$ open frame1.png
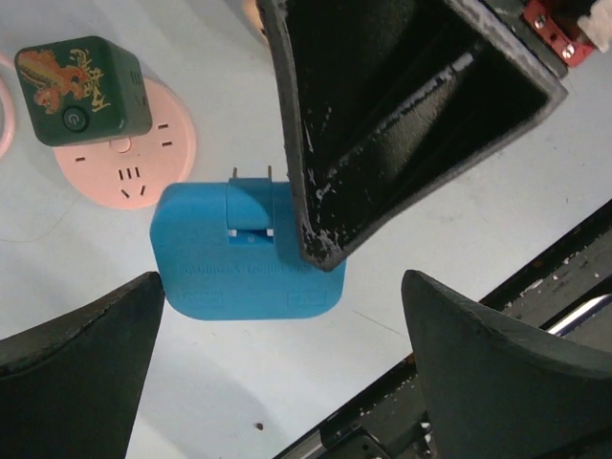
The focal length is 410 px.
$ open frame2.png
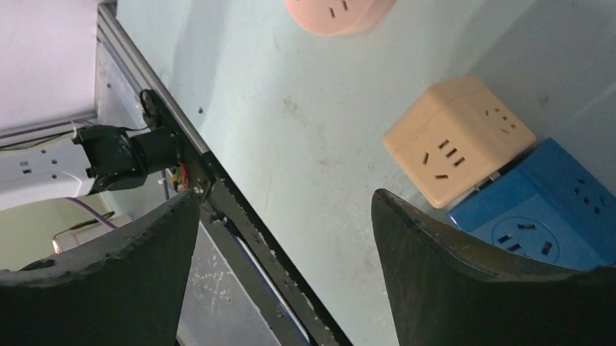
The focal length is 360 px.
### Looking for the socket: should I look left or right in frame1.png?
left

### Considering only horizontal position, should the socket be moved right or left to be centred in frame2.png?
left

